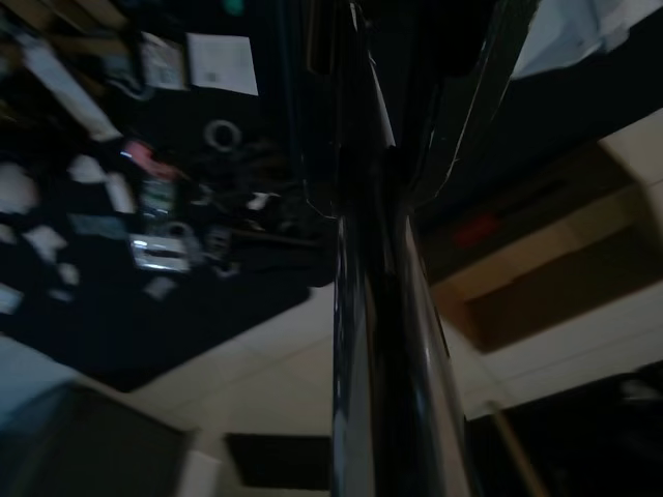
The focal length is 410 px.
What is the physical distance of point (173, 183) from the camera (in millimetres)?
892

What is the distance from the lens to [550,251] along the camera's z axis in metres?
1.002

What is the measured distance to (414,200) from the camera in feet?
0.264

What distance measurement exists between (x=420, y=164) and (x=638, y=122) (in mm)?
975

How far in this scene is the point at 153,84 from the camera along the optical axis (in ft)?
2.527

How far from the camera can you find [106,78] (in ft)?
2.538

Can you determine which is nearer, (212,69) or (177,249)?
(212,69)

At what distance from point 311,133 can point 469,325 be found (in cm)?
103.9

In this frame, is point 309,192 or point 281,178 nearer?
point 309,192

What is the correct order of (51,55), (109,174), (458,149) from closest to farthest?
(458,149)
(51,55)
(109,174)

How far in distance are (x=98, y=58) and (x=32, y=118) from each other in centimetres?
15.8

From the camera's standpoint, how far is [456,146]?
7.5 centimetres

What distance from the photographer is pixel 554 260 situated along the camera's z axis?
101.7 cm

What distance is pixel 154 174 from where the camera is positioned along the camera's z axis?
0.876 meters

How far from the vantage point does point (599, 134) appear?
2.725ft

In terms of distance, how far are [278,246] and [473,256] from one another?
435mm

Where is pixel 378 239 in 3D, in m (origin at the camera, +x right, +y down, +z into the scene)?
(0.008, -0.001, 0.070)

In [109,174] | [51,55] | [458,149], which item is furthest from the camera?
[109,174]

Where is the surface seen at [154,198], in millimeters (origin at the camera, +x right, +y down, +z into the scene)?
(-372, -106, 894)

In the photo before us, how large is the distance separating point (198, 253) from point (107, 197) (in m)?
0.231

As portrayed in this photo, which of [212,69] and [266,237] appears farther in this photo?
[266,237]

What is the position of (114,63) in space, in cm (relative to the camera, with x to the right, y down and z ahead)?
(-38.5, -32.8, 75.3)
